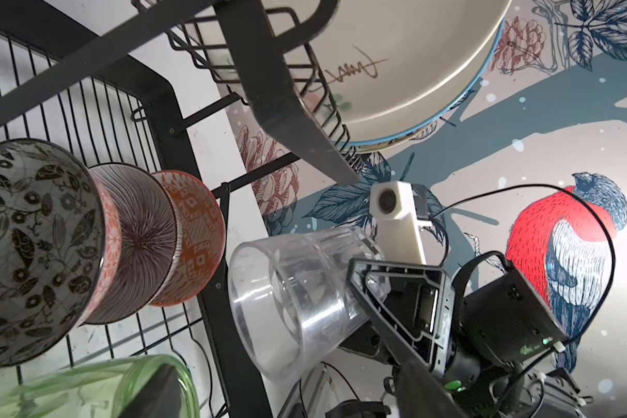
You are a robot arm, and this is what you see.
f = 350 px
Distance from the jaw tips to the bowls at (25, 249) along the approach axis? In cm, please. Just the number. 13
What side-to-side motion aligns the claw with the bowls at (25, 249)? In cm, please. left 18
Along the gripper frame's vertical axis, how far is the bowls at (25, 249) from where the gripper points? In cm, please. down 6
